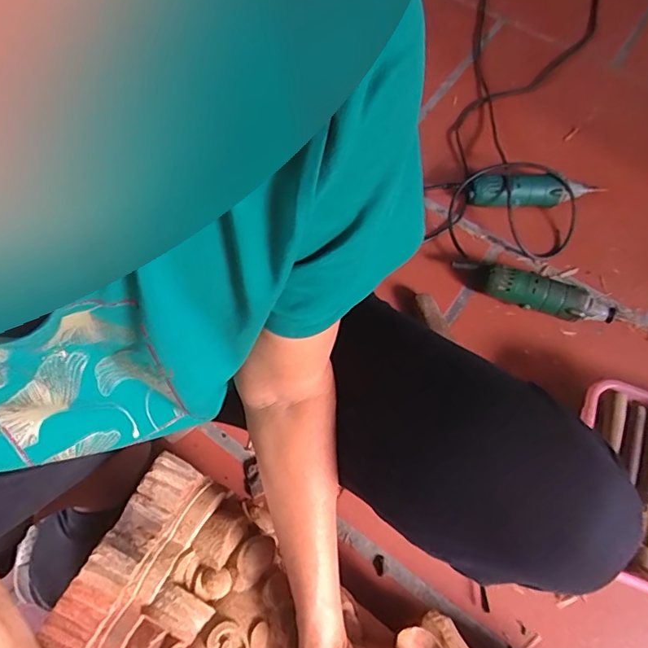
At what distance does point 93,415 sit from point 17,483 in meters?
0.117

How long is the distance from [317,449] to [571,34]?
94.4 cm

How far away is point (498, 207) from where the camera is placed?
29.90 inches

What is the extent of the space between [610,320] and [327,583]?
22.52 inches

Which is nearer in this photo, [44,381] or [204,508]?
[44,381]

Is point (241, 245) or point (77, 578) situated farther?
point (77, 578)

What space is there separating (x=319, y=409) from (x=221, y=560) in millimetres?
178

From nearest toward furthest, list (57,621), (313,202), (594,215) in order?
(313,202)
(57,621)
(594,215)

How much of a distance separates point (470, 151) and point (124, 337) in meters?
0.724

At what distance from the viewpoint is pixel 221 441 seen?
655mm

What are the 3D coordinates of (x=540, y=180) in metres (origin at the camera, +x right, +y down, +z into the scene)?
(0.344, -0.228, 0.758)

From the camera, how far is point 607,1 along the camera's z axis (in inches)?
37.09

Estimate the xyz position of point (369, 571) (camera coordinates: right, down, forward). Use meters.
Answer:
(0.057, 0.313, 0.590)

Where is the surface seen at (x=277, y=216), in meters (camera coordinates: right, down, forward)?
(-0.020, -0.046, 0.207)

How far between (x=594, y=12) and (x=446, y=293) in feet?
2.118

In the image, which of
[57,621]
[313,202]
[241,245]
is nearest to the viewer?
[313,202]

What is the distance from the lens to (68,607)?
0.387m

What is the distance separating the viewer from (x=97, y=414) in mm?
345

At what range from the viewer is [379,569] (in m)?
0.589

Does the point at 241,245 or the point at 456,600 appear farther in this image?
the point at 456,600

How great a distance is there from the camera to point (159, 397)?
0.372m

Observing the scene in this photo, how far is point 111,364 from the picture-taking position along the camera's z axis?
0.323 m

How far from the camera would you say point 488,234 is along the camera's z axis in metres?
0.775
